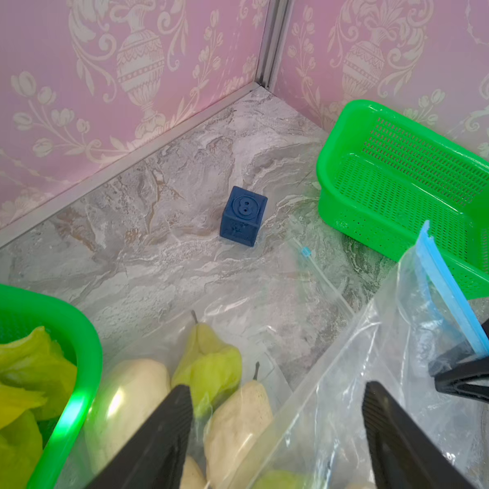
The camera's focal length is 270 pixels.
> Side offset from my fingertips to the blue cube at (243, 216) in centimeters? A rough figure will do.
5 left
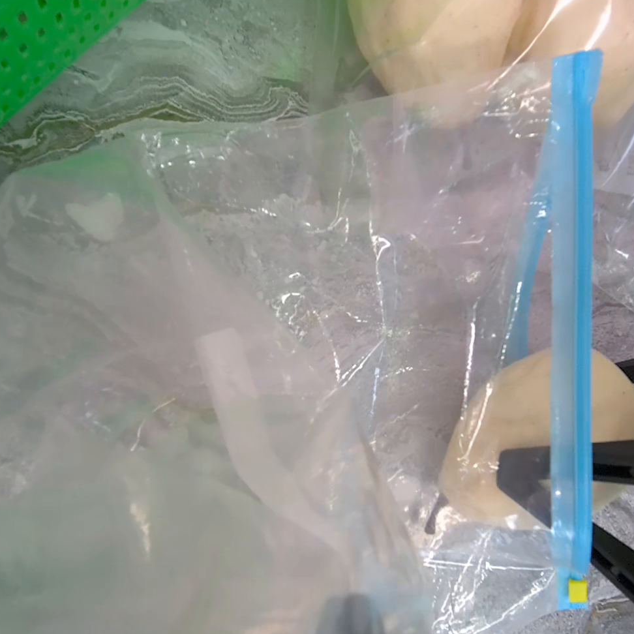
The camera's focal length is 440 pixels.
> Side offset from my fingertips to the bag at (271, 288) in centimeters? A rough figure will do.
4 left
